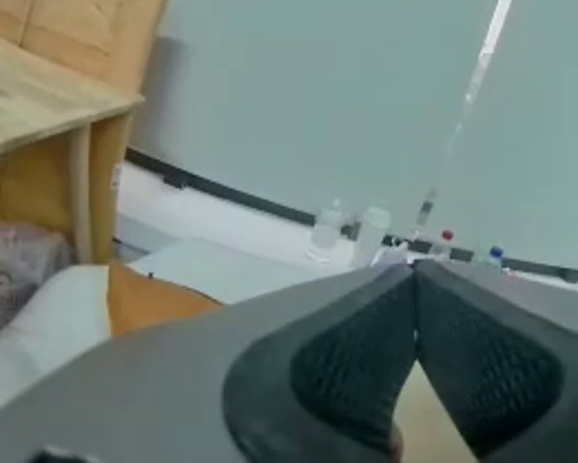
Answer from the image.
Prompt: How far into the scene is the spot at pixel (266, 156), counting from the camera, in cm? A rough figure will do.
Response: roughly 104 cm

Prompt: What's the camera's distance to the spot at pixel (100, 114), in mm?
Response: roughly 652 mm

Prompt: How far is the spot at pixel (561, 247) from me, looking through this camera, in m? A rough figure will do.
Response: roughly 1.08 m

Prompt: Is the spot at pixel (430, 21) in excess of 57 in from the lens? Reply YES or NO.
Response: NO

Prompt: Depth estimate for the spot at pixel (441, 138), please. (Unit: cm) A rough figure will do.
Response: roughly 94 cm

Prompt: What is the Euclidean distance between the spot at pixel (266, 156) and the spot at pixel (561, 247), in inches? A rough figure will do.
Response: roughly 46 in

